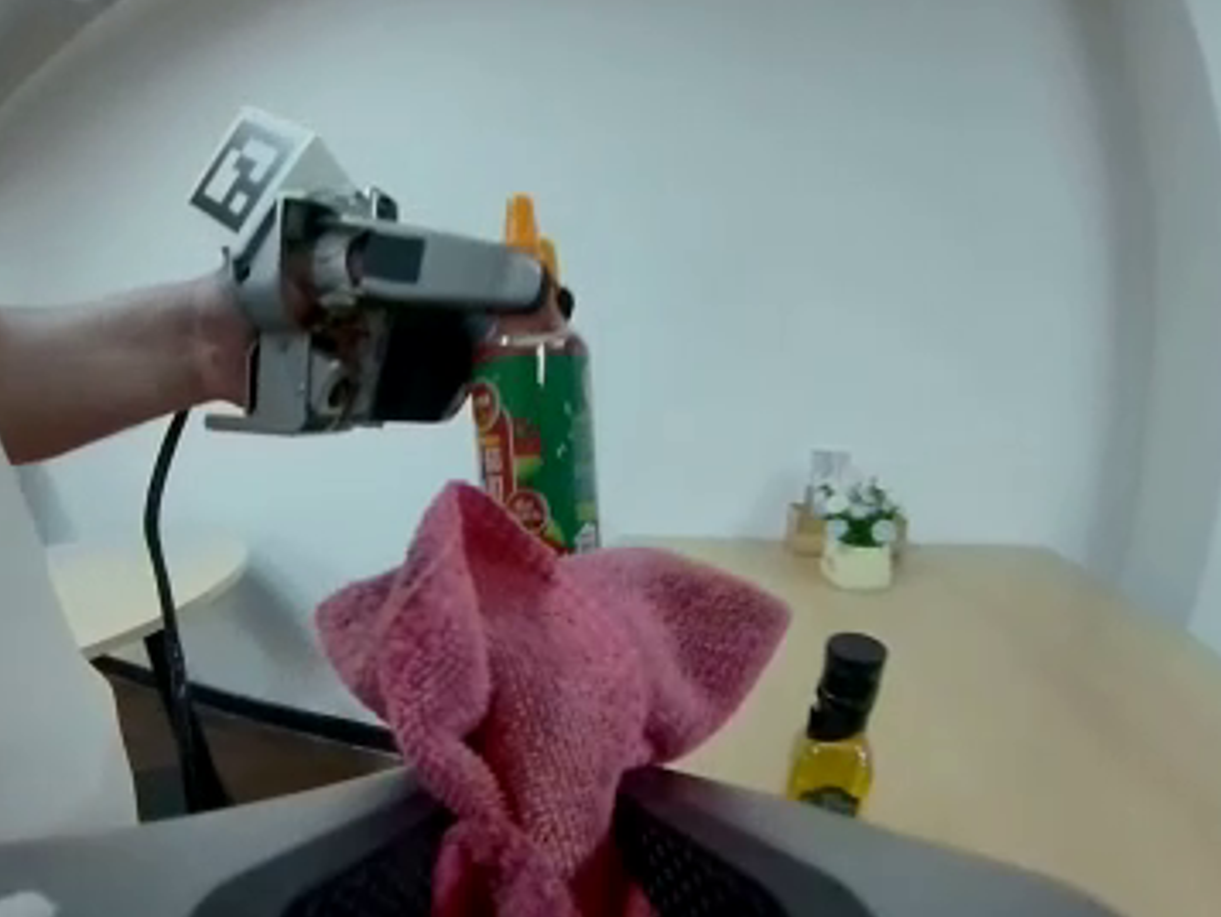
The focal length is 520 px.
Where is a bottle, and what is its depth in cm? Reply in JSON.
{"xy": [535, 371], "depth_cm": 21.5}
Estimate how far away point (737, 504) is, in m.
1.10
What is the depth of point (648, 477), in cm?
112.9
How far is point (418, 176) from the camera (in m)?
1.07
